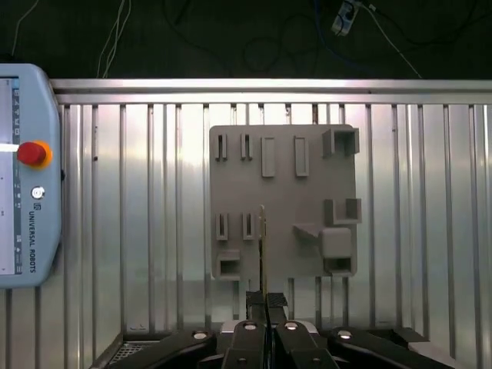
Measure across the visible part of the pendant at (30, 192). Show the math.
Real span ≈ 29.3 cm
Edges: (30, 64), (30, 286)
Apparent span = 286 - 64 = 222 px
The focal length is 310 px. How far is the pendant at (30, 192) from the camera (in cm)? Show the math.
Distance from the camera = focal length * real span / apparent span = 310 * 29.3 / 222 = 40.9 cm
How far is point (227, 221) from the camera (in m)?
0.428
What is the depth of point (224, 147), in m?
0.409
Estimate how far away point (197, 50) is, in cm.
127.6
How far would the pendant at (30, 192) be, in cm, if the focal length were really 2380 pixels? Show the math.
Distance from the camera = focal length * real span / apparent span = 2380 * 29.3 / 222 = 314.1 cm
